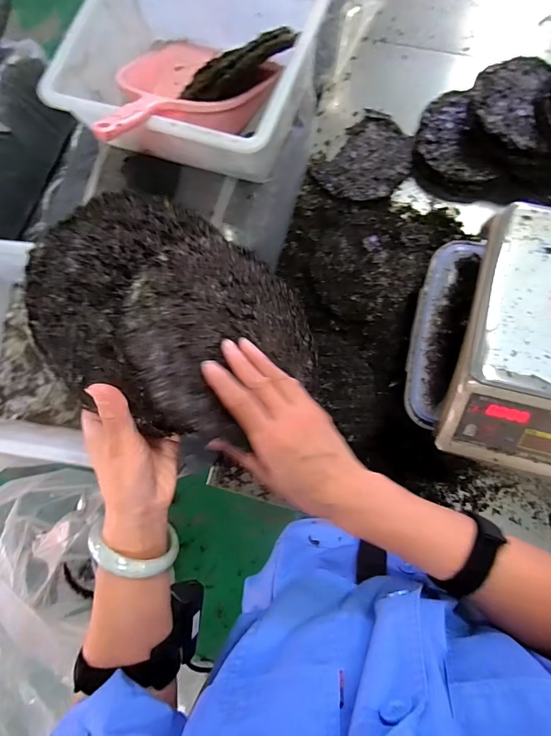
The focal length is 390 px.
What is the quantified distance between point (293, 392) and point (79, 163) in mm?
683

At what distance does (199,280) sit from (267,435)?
0.505 ft

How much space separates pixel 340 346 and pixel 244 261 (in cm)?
28.9

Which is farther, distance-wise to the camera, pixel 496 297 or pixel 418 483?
pixel 418 483

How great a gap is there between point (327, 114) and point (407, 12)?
0.970ft

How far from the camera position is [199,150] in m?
0.609

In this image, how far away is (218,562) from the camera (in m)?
1.391

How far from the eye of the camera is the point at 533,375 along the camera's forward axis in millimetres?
440

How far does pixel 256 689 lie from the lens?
23.8 centimetres

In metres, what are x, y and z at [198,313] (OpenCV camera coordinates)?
(-0.065, -0.047, 0.353)

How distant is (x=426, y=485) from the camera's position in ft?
2.345

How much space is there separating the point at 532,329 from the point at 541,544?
460mm

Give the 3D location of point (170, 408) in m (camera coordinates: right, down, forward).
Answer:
(-0.076, 0.030, 0.298)

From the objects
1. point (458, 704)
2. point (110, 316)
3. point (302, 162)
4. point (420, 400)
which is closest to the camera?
point (458, 704)

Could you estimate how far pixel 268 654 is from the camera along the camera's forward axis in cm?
28.2

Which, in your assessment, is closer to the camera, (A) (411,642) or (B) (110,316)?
(A) (411,642)

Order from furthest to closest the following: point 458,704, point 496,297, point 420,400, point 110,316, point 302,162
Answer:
point 302,162 > point 420,400 > point 496,297 > point 110,316 > point 458,704

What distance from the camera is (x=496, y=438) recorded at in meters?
0.506

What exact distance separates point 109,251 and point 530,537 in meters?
0.796

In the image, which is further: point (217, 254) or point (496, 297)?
point (496, 297)

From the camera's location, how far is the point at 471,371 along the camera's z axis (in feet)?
1.554

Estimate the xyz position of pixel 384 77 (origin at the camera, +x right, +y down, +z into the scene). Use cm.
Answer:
(25.2, -66.0, 90.2)

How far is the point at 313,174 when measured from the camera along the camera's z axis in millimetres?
830
